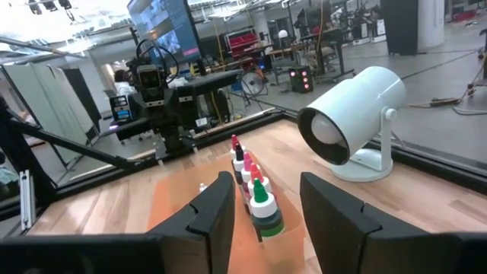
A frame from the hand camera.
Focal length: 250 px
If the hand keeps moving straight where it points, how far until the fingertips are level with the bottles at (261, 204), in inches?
about 4.8 in

